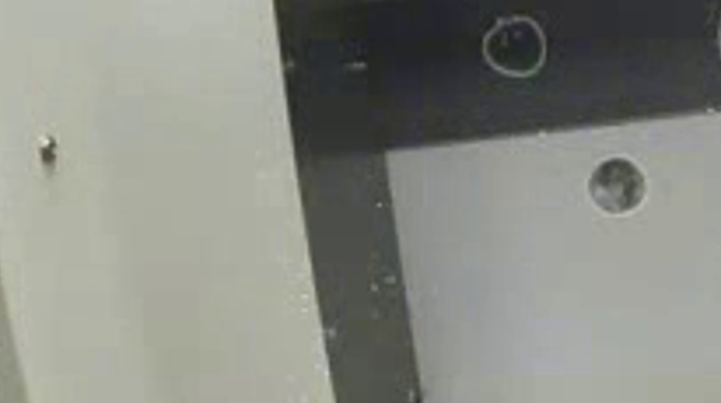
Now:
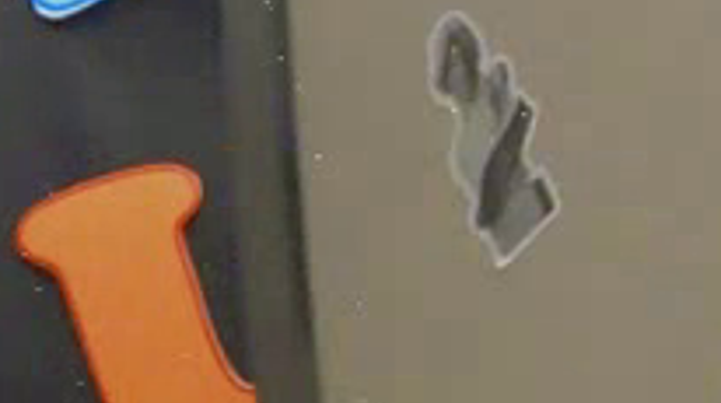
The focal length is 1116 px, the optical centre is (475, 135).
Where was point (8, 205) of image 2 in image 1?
hidden
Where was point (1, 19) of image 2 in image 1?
out of view
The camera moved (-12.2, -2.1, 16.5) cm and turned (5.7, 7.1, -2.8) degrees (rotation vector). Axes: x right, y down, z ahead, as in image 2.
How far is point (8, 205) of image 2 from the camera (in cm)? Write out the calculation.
Same point in image 1: hidden, so can't triangulate
Estimated depth: about 86.1 cm
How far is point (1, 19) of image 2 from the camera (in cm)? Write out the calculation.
Same point in image 1: out of view, so can't triangulate
Estimated depth: about 87.7 cm
